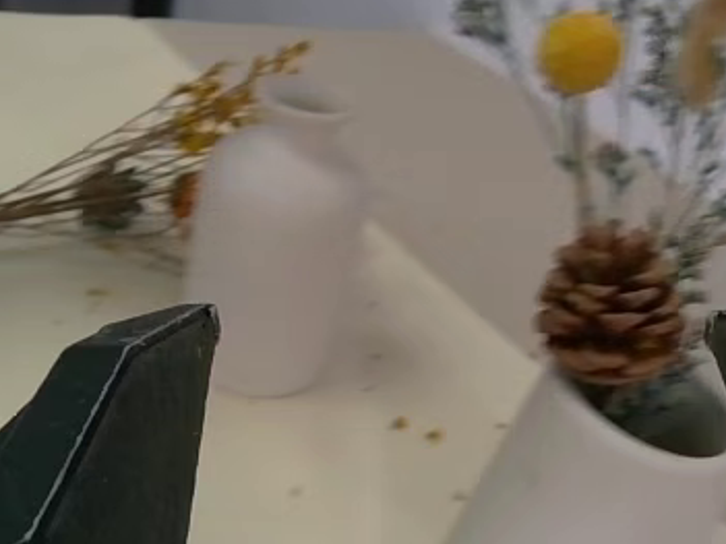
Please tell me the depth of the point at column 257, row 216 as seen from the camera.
34cm
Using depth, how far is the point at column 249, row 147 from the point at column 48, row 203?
18cm
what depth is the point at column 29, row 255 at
44cm
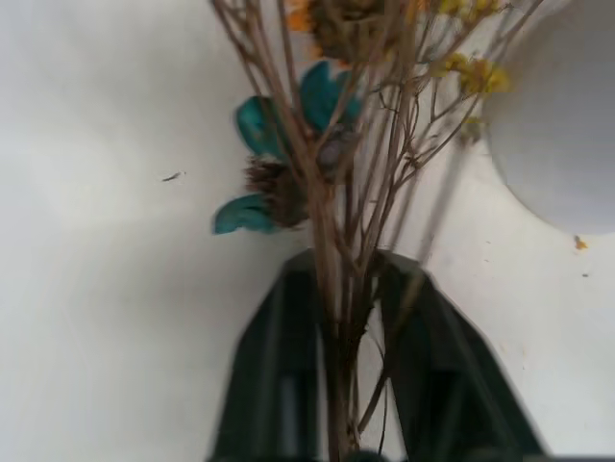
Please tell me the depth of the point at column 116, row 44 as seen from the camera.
10cm
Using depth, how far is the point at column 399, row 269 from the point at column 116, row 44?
10cm
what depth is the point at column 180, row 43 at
11cm
